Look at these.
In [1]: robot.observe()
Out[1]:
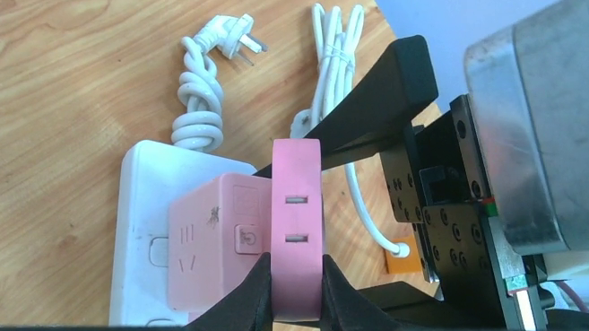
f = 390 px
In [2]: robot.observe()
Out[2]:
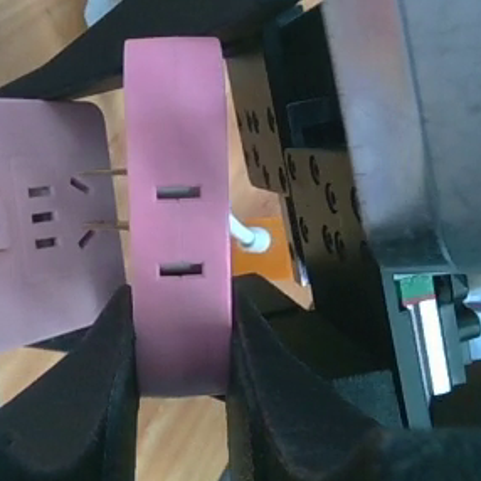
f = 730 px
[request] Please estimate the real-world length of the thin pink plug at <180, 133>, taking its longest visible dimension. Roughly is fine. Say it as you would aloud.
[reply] Sixty millimetres.
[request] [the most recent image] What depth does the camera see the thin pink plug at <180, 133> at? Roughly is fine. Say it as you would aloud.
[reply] One hundred twenty millimetres.
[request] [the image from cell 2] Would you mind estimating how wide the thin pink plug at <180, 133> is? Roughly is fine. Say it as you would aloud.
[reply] Sixteen millimetres.
